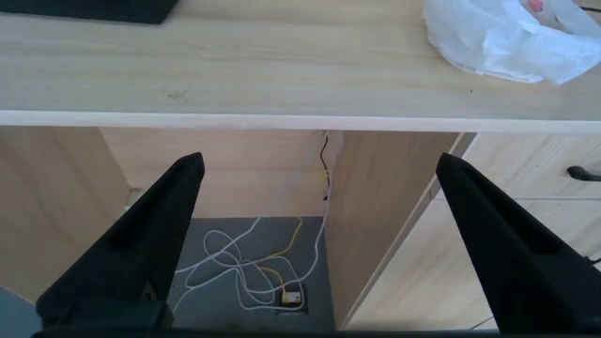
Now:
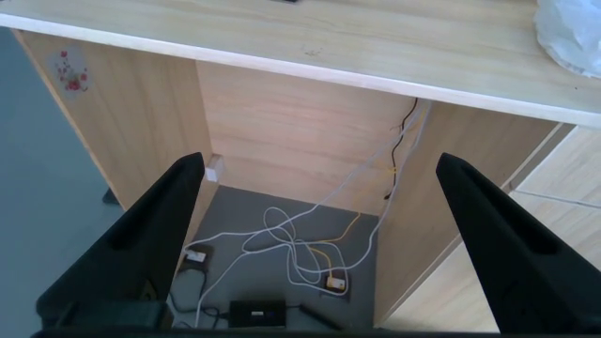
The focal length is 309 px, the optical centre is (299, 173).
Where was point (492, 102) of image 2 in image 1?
[390, 124]
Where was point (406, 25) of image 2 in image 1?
[291, 38]
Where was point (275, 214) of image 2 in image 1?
[216, 237]
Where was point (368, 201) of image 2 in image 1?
[309, 204]
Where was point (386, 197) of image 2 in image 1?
[325, 198]
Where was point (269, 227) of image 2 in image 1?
[212, 254]
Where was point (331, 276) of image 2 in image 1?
[285, 291]
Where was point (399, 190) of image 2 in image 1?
[335, 190]
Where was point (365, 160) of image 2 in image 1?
[296, 166]
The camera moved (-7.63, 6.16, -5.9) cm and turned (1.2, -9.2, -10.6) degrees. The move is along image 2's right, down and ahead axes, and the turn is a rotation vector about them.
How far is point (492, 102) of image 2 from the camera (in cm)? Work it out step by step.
In image 1: (390, 124)
Lens distortion: small
With the camera's turn undone = (390, 124) rotated by (-1.2, 9.2, 10.6) degrees = (454, 151)
Parallax in y = 151 - 102 = 49 px
Pixels from centre = 151 - 173 = -22 px
Depth = (focal length · move down - pixels from centre · move ahead) / parallax = (309 · 6.16 - (-22) · (-5.9)) / 49 = (1903.44 - 129.8) / 49 = 1773.64 / 49 = 36.2 cm
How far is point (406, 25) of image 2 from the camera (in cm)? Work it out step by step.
In image 1: (291, 38)
Lens distortion: small
With the camera's turn undone = (291, 38) rotated by (-1.2, 9.2, 10.6) degrees = (365, 49)
Parallax in x = 365 - 406 = -41 px
Pixels from centre = 365 - 299 = 66 px
Depth = (focal length · move right - pixels from centre · move ahead) / parallax = (309 · (-7.63) - 66 · (-5.9)) / (-41) = (-2357.67 - (-389.4)) / (-41) = -1968.27 / (-41) = 48.0 cm
